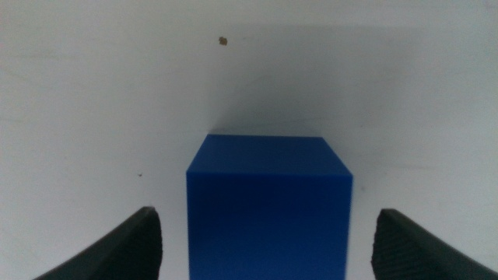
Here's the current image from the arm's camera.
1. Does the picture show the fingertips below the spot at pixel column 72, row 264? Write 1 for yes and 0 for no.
0
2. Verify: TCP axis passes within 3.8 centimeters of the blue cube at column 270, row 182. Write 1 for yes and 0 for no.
1
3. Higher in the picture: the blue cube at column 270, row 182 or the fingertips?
the blue cube at column 270, row 182
